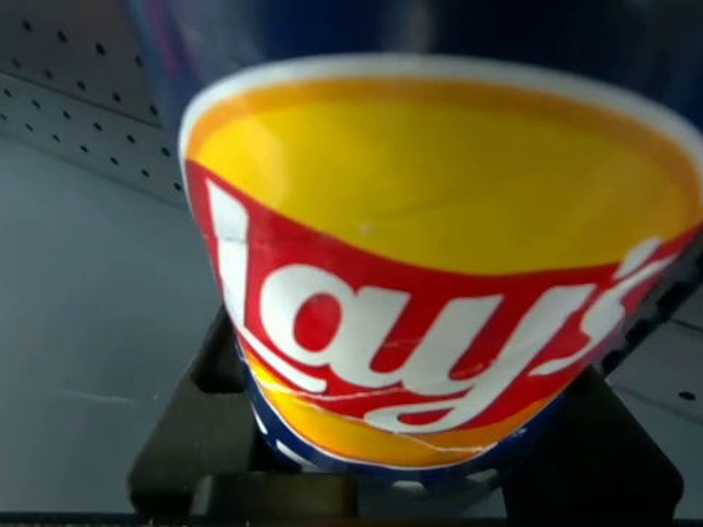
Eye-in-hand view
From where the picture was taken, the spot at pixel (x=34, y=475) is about 180 mm away.
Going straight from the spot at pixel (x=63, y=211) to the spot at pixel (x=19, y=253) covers 36 mm.
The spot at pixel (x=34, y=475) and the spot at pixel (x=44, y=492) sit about 9 mm from each other.
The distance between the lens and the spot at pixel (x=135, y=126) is 238 mm.
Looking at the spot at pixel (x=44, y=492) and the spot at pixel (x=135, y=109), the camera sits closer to the spot at pixel (x=44, y=492).
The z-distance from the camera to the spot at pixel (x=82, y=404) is 200 mm.
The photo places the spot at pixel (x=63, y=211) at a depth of 282 mm.
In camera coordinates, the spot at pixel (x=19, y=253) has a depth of 260 mm.
